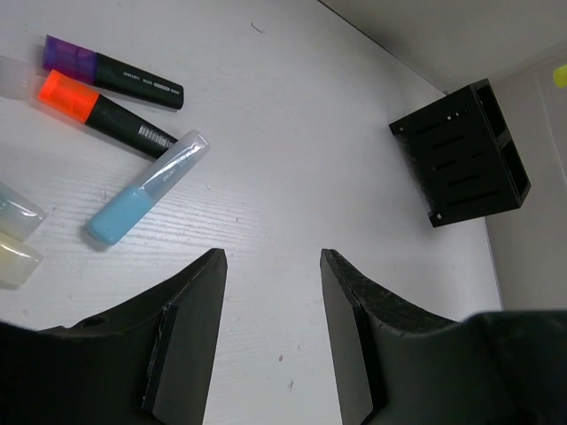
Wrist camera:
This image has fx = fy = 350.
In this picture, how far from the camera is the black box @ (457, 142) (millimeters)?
503 mm
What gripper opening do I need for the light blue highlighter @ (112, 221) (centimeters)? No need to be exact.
2 cm
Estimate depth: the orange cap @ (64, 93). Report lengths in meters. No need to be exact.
0.24 m
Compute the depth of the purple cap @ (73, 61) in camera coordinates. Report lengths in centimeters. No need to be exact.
25 cm
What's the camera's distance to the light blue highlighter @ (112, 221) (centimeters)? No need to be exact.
24 cm
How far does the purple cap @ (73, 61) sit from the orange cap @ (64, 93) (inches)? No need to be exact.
1 in
